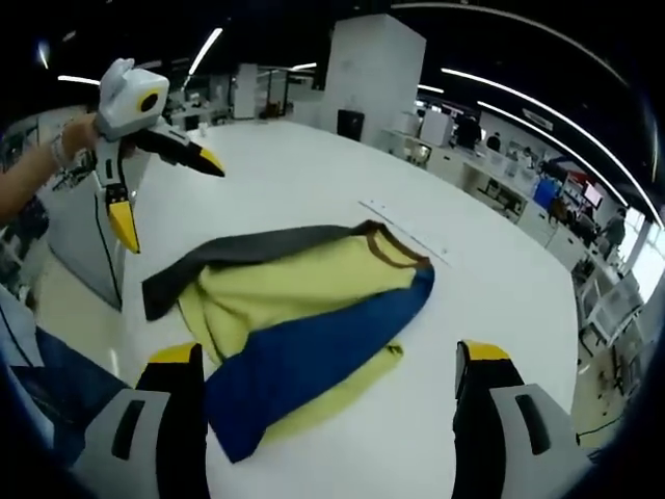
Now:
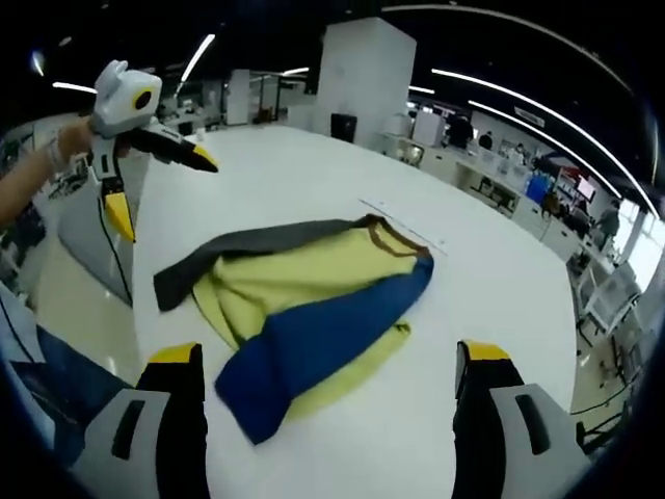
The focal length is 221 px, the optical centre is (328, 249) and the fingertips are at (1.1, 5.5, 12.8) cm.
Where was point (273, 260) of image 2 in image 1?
[262, 271]
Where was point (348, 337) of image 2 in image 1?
[336, 358]
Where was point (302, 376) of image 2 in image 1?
[287, 397]
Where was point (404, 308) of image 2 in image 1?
[400, 325]
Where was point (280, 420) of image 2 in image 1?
[257, 442]
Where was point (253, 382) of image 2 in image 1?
[235, 401]
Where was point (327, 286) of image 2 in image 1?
[318, 300]
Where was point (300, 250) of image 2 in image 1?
[291, 260]
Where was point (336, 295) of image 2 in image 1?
[327, 311]
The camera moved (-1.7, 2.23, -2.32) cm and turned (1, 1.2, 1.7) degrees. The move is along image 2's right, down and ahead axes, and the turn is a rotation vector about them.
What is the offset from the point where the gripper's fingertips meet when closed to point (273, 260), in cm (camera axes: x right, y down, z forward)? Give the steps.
Match in image 1: (262, 271)
Lens distortion: too large to triangulate
Depth ≈ 32.2 cm
Right of the camera ≈ -8.2 cm
Down from the camera ≈ 1.6 cm
From the fingertips = (right, down, depth) - fingertips = (-8.2, 1.6, 32.2) - (1.1, 5.5, 12.8) = (-9.3, -3.9, 19.4) cm
Would closing now pinch that exact spot? no
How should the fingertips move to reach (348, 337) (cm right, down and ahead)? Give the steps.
Match in image 1: (336, 358)
Lens distortion: too large to triangulate
Depth ≈ 24.8 cm
Right of the camera ≈ 2.4 cm
Down from the camera ≈ 10.5 cm
From the fingertips = (right, down, depth) - fingertips = (2.4, 10.5, 24.8) - (1.1, 5.5, 12.8) = (1.3, 5.0, 12.0) cm
Would closing now pinch that exact spot? no
